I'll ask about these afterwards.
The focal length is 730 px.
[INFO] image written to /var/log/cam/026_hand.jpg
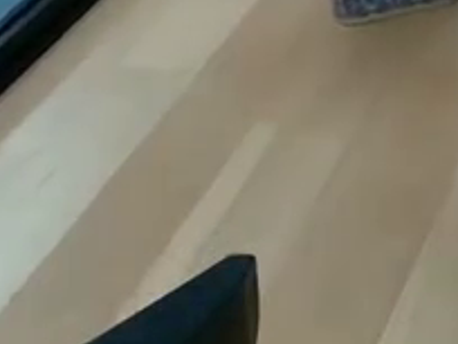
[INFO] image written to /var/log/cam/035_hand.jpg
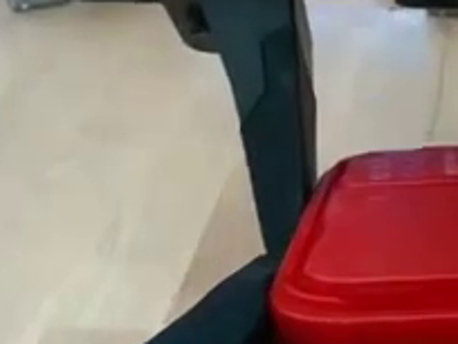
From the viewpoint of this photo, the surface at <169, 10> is 155 mm away.
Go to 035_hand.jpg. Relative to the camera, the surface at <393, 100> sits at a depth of 377 mm.
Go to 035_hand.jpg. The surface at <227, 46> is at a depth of 131 mm.
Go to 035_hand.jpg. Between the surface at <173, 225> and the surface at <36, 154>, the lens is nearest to the surface at <173, 225>.
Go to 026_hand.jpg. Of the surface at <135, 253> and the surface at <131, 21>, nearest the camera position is the surface at <135, 253>.
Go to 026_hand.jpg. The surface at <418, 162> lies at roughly 275 mm from the camera.
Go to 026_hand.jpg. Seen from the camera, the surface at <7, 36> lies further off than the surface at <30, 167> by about 52 mm.
